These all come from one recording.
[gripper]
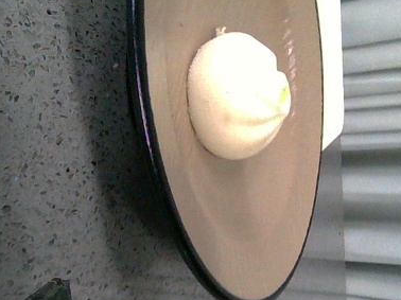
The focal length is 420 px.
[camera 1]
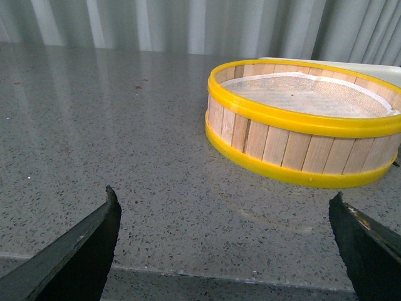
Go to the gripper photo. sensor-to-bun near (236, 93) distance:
17 centimeters.
